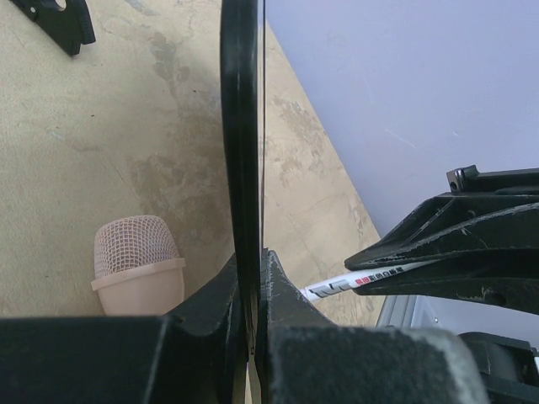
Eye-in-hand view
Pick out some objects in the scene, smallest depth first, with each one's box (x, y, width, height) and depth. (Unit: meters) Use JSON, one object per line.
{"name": "black metal bracket", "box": [345, 166, 194, 148], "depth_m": 0.166}
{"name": "beige mesh basket", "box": [92, 215, 92, 100], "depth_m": 0.168}
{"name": "black metal bracket", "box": [11, 0, 85, 56], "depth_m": 0.218}

